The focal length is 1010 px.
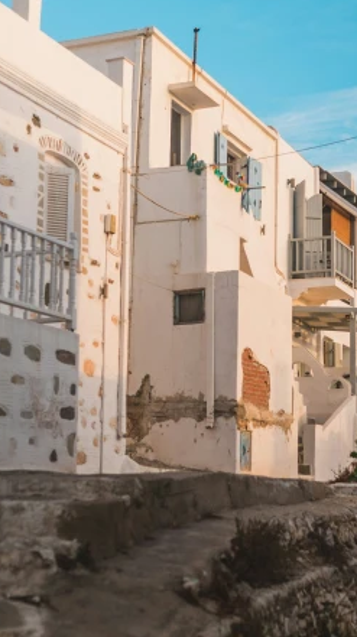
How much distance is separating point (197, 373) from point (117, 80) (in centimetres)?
512

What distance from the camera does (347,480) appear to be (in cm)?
1575

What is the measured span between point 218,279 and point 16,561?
1250cm

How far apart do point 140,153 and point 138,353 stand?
374 cm

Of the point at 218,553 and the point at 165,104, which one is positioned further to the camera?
the point at 165,104

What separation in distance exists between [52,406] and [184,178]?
8471 millimetres

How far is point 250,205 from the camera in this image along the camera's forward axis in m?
22.0

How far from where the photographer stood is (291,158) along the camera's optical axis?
24812 mm

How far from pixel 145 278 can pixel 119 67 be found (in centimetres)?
428

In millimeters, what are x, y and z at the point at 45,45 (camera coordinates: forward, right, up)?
(13716, -1763, 3634)

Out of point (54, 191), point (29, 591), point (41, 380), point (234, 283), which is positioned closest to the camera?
point (29, 591)

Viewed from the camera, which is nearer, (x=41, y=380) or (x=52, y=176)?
(x=41, y=380)

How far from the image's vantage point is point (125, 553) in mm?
6208

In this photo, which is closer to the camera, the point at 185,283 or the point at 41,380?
the point at 41,380

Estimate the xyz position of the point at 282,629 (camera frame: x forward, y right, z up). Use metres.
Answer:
(6.17, 0.64, -1.92)

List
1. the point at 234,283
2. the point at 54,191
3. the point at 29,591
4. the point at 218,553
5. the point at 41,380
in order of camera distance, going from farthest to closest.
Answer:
the point at 234,283 > the point at 54,191 > the point at 41,380 > the point at 218,553 > the point at 29,591

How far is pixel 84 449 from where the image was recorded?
1349cm

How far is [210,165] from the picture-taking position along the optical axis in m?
18.1

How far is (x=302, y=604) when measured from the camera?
22.1ft

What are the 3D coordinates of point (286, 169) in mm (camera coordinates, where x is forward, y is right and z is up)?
(24480, 2624, 3596)

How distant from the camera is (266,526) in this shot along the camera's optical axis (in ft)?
23.1

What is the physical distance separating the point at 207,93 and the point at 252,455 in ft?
24.7

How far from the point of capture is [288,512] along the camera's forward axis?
849cm
